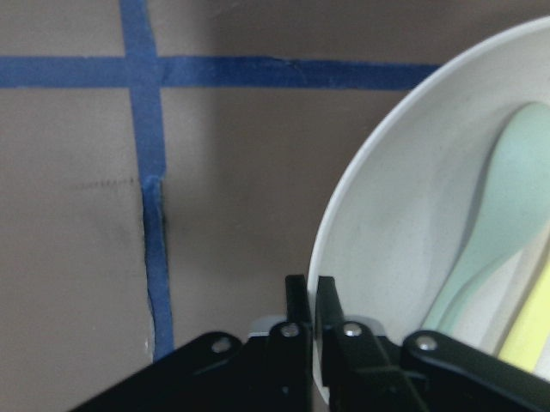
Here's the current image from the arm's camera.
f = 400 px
Prompt: What's the straight distance from the surface at (372, 273) over to the surface at (396, 328)?
Response: The straight-line distance between the surface at (372, 273) and the surface at (396, 328) is 3.1 centimetres.

Prompt: Less than 5 centimetres between the lens and the surface at (375, 357)? Yes or no?
Response: no

Prompt: Which is further into the scene, the surface at (491, 185) or the surface at (3, 23)?
Response: Ranking the surface at (491, 185) and the surface at (3, 23) by depth, the farther comes out as the surface at (491, 185).

Prompt: Quick sanity check: the surface at (372, 273) more than 7 centimetres out from the camera? Yes or no?
Response: yes

Prompt: Pick the nearer of the surface at (406, 84) and the surface at (396, 328).
Response: In this photo, of the surface at (406, 84) and the surface at (396, 328), the one closer to the camera is the surface at (406, 84).

Prompt: what depth is the surface at (431, 77) at
Response: The range from the camera to the surface at (431, 77) is 14.8 centimetres.

